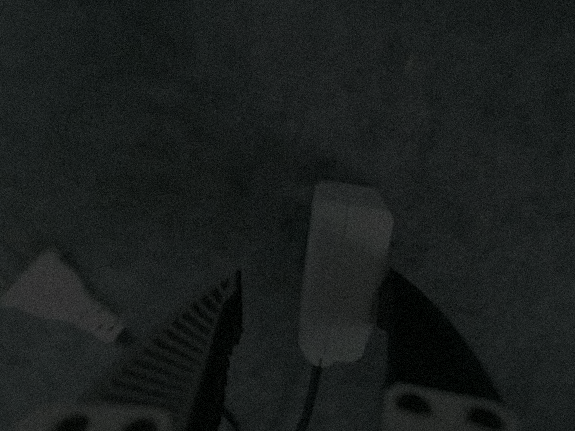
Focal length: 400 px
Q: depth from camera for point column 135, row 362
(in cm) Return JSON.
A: {"result_cm": 8.6}
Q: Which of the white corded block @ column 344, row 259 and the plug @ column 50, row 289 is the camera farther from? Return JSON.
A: {"result": "plug"}
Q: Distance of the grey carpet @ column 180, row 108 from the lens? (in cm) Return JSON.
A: {"result_cm": 12.9}
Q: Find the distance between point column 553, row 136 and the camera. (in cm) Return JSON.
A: {"result_cm": 12.1}
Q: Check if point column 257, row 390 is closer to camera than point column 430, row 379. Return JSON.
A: {"result": false}
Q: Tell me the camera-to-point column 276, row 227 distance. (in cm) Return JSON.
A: {"result_cm": 13.9}
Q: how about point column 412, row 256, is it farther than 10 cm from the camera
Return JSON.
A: {"result": true}
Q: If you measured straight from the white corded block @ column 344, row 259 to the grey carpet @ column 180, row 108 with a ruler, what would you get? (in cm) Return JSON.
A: {"result_cm": 7.0}
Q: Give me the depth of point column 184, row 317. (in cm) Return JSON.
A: {"result_cm": 10.1}
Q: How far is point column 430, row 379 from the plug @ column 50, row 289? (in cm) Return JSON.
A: {"result_cm": 12.6}
